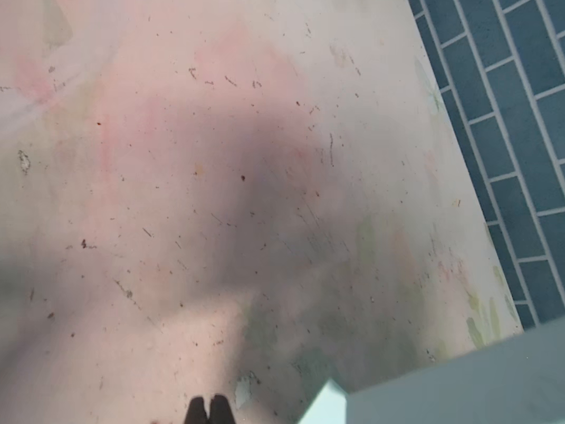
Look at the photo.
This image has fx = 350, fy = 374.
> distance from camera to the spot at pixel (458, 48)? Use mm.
Around 650 mm.
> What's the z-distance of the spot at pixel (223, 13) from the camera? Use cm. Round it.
Around 23 cm.
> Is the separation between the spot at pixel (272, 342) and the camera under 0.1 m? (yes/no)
No.
